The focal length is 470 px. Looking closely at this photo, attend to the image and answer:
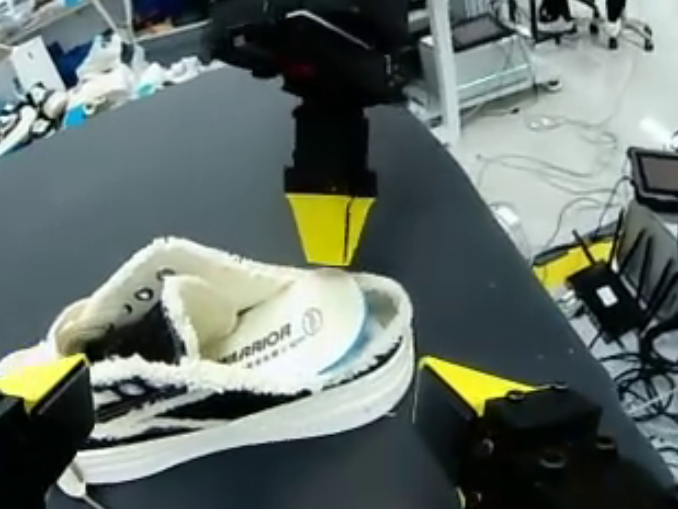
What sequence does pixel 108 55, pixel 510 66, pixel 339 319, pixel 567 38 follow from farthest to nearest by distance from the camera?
pixel 567 38
pixel 510 66
pixel 108 55
pixel 339 319

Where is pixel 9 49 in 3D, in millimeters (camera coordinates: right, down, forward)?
(-2775, -1730, 2945)

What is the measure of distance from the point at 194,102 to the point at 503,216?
107.2cm

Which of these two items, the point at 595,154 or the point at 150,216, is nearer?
the point at 150,216

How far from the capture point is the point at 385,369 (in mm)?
234

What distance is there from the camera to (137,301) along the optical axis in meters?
0.227

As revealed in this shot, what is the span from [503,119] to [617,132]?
0.489 meters

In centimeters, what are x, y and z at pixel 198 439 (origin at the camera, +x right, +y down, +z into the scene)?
(-7.1, 10.2, 22.8)

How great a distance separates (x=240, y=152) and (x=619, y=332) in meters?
0.913

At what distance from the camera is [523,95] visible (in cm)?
178.0

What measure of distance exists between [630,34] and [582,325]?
2.135 m

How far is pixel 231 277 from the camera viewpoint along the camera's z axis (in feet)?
0.786

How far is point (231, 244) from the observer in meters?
0.368

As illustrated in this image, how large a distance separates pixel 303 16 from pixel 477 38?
165.9 centimetres

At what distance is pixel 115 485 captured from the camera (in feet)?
0.750

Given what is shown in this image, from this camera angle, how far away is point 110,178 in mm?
500

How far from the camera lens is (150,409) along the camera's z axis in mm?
199

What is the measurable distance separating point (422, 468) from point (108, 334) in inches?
7.09

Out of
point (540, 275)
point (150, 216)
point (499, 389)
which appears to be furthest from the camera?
point (540, 275)

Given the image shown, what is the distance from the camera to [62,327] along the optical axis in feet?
0.688

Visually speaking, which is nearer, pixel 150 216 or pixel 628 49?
pixel 150 216

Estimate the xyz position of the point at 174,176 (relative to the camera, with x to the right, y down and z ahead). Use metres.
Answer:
(-0.174, -0.082, 0.466)

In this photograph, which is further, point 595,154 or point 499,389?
point 595,154
